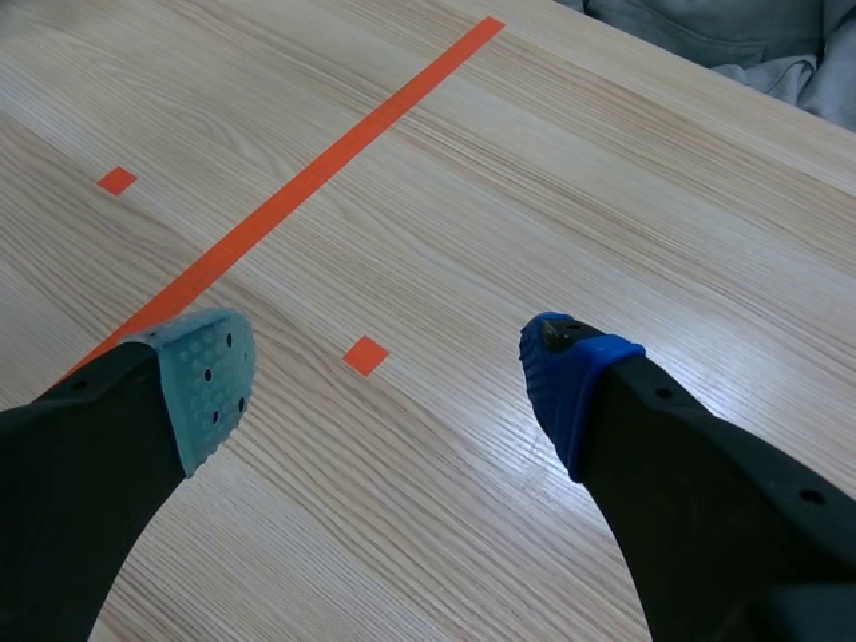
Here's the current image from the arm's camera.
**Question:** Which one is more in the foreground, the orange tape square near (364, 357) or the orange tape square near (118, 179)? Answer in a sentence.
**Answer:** I'd say the orange tape square near (364, 357).

